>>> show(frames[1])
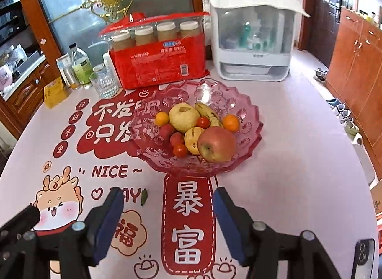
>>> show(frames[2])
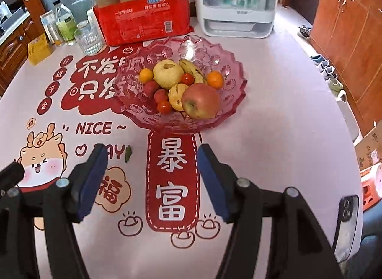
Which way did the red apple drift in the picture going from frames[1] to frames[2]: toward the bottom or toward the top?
Toward the top
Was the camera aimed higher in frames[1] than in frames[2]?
Yes
